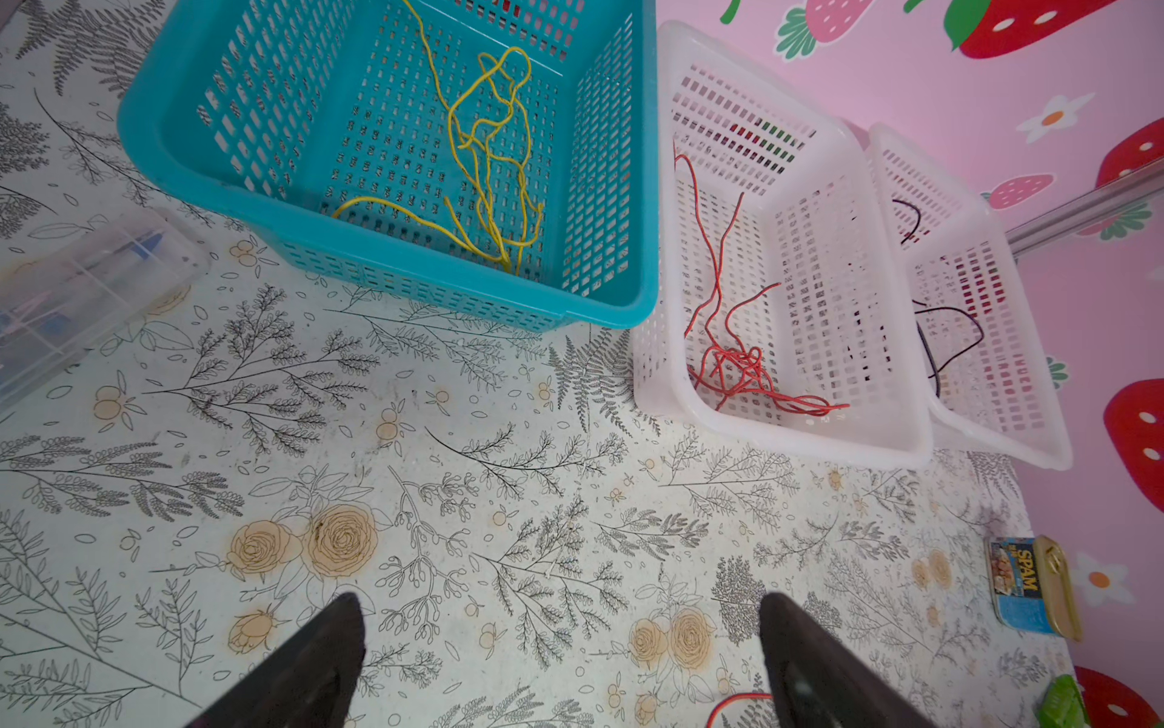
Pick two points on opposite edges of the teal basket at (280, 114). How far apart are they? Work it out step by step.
True size ~ 27.4 cm
Edge pixels: (137, 165), (656, 165)
Apparent size = 656 - 137 = 519 px
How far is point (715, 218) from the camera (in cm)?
46.3
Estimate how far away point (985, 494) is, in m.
0.545
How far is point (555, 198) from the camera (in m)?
0.376
